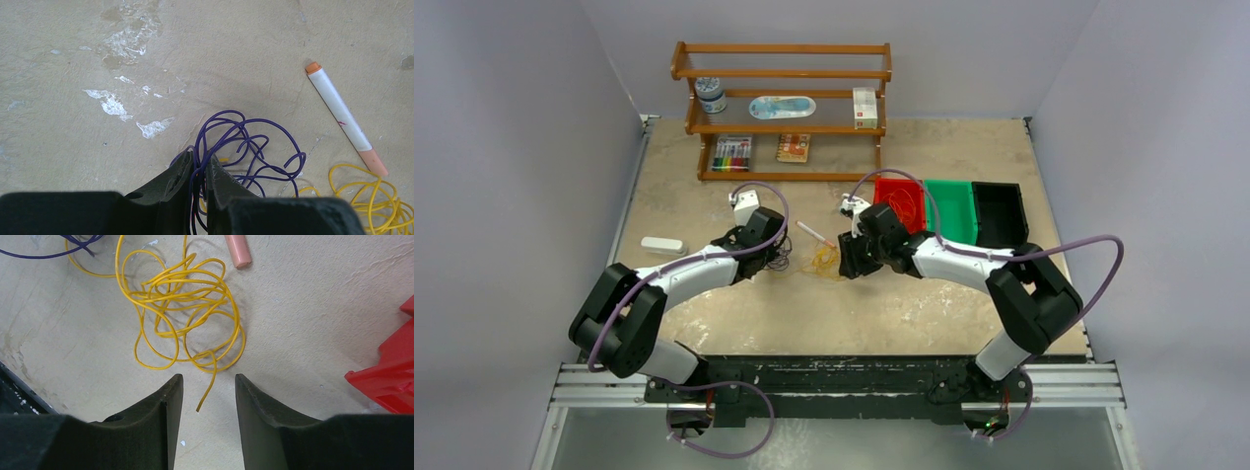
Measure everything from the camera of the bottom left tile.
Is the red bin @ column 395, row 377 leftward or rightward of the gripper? Right.
